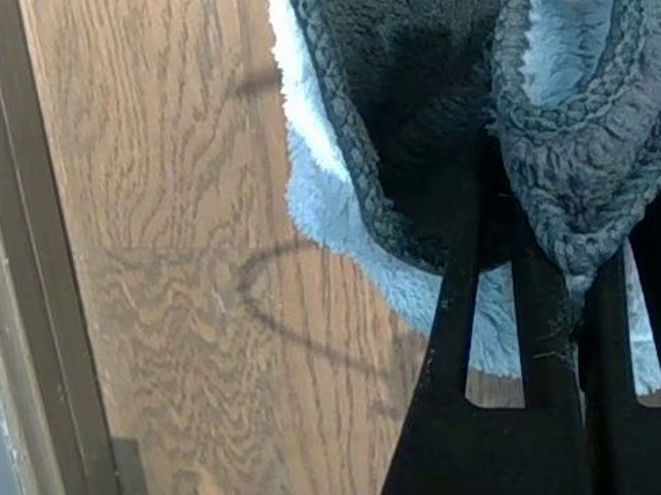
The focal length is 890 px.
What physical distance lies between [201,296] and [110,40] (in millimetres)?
162

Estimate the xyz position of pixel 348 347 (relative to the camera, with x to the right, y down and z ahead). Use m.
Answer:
(0.013, 0.062, 0.564)

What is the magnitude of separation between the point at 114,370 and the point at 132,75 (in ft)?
0.660

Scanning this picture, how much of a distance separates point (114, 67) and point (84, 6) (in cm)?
3.5

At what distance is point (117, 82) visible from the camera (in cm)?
50.2

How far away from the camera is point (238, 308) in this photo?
1.847 ft

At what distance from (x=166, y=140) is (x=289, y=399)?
186 mm

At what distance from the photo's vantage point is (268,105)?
494 mm

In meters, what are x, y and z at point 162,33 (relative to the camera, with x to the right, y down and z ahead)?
(-0.087, -0.114, 0.485)

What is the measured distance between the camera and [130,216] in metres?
0.542

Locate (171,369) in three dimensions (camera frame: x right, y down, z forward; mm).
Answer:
(-97, 76, 593)

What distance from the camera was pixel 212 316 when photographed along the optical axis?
1.865 ft

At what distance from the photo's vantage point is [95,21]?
48.7 centimetres

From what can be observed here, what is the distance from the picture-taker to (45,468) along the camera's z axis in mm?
563

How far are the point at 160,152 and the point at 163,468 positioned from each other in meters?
0.232

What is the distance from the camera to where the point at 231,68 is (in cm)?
48.8

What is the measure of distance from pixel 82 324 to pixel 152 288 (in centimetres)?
5.4

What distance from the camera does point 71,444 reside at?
58.2 cm
